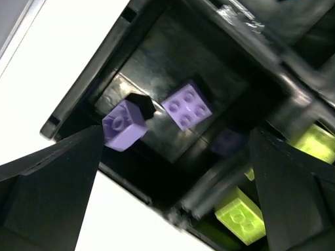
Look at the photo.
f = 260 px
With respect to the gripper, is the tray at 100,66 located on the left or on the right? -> Left, no doubt.
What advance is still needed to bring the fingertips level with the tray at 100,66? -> I'd say 3.5cm.
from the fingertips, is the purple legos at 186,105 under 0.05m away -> no
